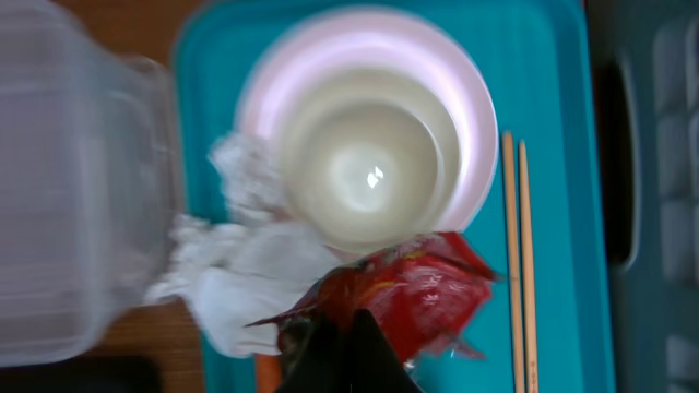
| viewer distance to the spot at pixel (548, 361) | 10.7 in |
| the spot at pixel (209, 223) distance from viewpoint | 10.6 in |
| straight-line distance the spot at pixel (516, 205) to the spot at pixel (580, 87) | 3.8 in |
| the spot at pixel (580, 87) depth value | 10.1 in |
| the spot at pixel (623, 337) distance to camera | 10.0 in |
